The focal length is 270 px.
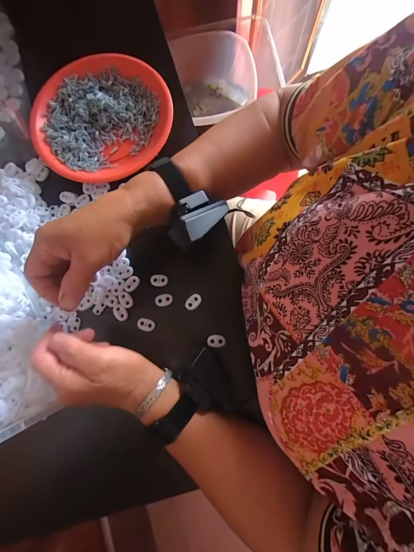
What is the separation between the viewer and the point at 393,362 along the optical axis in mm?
155

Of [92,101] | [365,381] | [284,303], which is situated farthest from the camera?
[92,101]

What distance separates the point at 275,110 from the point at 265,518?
406 mm

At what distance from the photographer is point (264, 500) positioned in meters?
0.25

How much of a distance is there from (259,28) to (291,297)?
695 mm

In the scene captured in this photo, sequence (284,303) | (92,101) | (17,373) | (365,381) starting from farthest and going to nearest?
(92,101) > (17,373) > (284,303) > (365,381)

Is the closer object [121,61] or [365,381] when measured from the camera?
[365,381]

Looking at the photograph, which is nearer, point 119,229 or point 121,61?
point 119,229

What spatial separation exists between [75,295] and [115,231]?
7.2 cm

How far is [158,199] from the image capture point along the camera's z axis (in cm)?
26.0

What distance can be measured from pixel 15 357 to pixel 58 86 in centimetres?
37.2

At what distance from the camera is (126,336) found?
0.34m

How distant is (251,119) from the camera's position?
28.1 centimetres

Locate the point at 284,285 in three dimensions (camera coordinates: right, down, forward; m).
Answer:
(0.063, 0.008, 0.219)

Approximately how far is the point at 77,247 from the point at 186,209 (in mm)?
108

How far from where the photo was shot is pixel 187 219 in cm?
25.8

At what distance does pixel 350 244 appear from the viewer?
179 mm

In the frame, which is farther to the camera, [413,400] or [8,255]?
[8,255]

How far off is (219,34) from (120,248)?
1.997ft

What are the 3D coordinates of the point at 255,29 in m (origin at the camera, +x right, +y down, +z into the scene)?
(0.110, -0.558, 0.602)

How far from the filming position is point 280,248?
22.2 centimetres

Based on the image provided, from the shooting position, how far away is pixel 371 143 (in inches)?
7.13

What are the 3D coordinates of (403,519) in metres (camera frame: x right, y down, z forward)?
(0.111, 0.137, 0.150)
